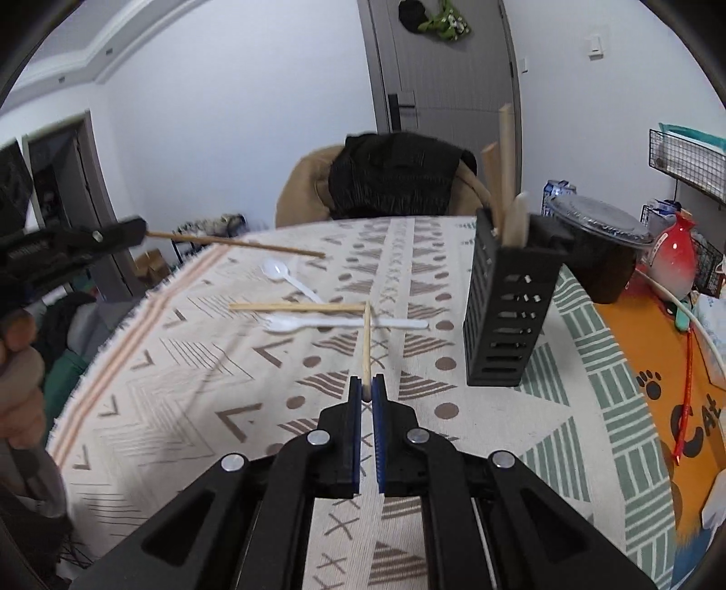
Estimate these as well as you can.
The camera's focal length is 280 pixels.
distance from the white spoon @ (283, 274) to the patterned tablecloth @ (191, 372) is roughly 7 inches
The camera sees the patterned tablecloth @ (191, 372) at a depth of 10 inches.
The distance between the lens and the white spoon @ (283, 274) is 15 inches.
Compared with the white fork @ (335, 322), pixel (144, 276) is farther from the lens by 69 inches.
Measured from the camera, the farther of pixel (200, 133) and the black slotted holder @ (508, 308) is pixel (200, 133).
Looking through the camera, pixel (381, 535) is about 5 inches away.
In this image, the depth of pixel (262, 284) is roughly 15 inches.
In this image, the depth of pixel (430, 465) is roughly 3 inches.
